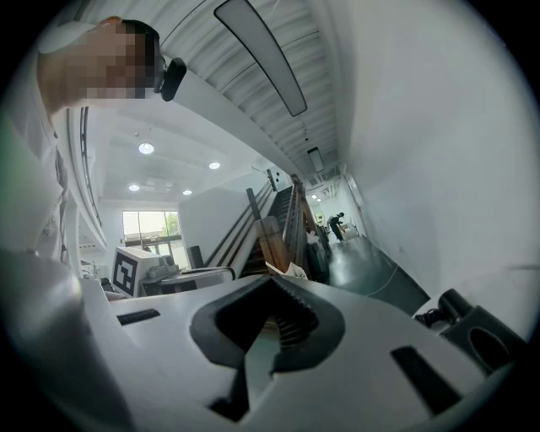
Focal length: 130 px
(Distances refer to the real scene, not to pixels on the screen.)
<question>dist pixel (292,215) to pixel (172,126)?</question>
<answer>~4.70 meters.</answer>
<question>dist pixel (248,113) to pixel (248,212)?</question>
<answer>~2.47 meters.</answer>
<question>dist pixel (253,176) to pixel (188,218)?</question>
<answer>~3.25 meters.</answer>
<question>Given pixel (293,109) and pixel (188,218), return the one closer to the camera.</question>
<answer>Pixel (293,109).</answer>
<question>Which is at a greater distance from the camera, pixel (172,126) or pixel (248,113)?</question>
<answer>Pixel (172,126).</answer>
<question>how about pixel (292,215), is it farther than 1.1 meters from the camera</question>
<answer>Yes.</answer>
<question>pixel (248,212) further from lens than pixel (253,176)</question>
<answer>No.</answer>
